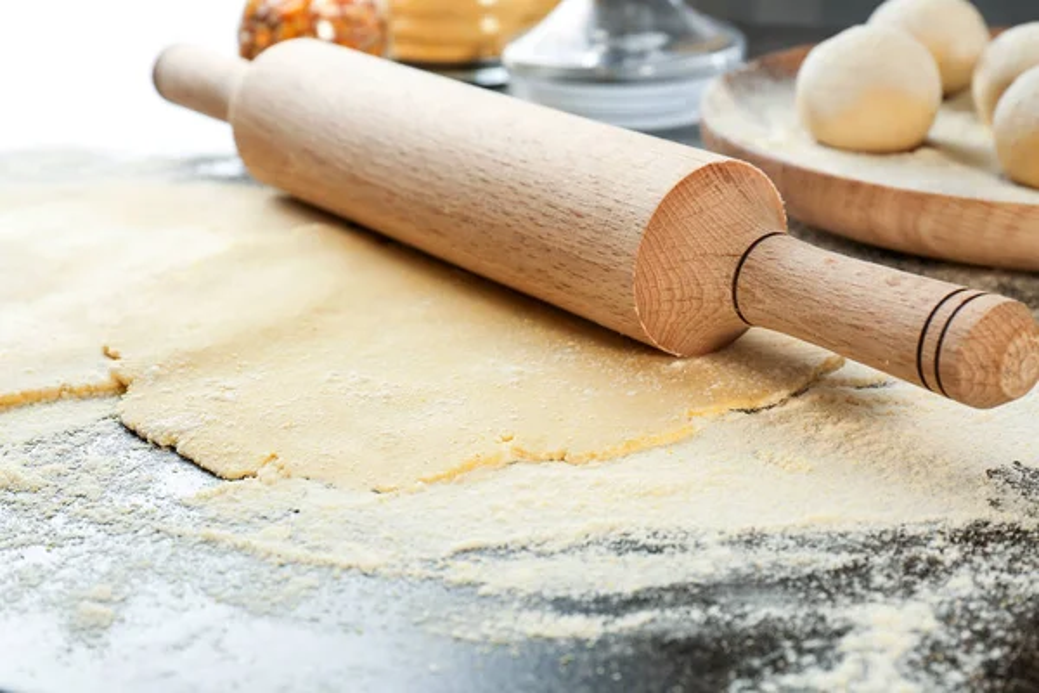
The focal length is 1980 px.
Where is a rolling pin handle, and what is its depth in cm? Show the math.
Position in the image: (198, 78)
Endpoints: (154, 68), (234, 89)
Apparent span = √((234 − 154)² + (89 − 68)²) = 83 px
Physical span ≈ 3.6 cm
Depth = focal length × physical span / apparent span = 1980 × 3.6 / 83 = 85.9 cm
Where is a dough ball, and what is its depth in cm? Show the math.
Position in the image: (870, 90)
Endpoints: (797, 92), (941, 90)
Apparent span = √((941 − 797)² + (92 − 90)²) = 144 px
Physical span ≈ 5.7 cm
Depth = focal length × physical span / apparent span = 1980 × 5.7 / 144 = 78.4 cm
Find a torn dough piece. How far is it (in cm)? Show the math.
Position in the image: (407, 369)
Endpoints: (111, 343), (828, 369)
Apparent span = √((828 − 111)² + (369 − 343)²) = 717 px
Physical span ≈ 24.3 cm
Depth = focal length × physical span / apparent span = 1980 × 24.3 / 717 = 67.1 cm
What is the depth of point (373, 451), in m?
0.624
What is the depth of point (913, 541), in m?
0.580
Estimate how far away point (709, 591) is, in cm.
56.3
